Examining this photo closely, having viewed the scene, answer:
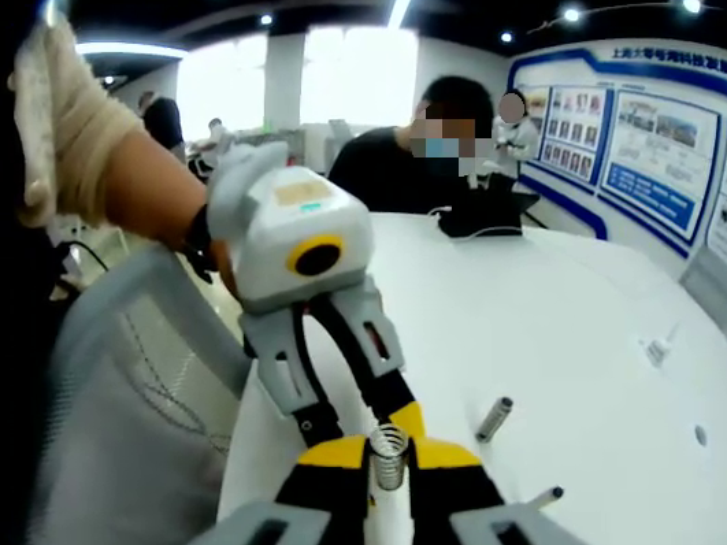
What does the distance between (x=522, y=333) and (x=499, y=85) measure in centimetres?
501.1

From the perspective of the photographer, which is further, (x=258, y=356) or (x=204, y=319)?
(x=204, y=319)

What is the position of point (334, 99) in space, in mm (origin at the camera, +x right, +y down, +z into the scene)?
(-499, -2702, 3895)

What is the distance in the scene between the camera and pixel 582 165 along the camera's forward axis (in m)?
2.203

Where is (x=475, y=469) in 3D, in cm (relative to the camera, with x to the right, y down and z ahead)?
(3.3, 5.9, 6.8)

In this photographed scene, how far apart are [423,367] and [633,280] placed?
67.8 centimetres

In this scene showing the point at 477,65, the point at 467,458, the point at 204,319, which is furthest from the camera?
the point at 477,65

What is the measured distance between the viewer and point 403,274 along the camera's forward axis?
0.456 metres

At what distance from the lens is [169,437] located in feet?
0.663

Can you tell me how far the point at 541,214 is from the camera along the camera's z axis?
308.1cm

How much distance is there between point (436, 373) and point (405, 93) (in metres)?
4.619

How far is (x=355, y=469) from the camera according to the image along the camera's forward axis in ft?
0.232

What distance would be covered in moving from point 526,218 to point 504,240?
3.385 m

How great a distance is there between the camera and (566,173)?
2502 mm

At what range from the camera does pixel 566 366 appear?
0.918ft

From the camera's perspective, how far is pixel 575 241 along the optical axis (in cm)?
67.1

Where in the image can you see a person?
[448,140]

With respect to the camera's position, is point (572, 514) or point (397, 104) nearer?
point (572, 514)
